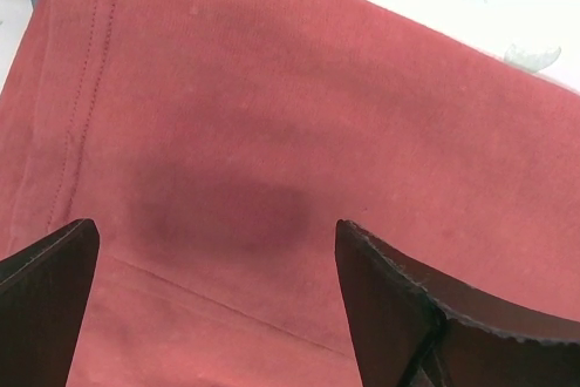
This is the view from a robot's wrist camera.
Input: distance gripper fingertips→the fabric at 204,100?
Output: 5 cm
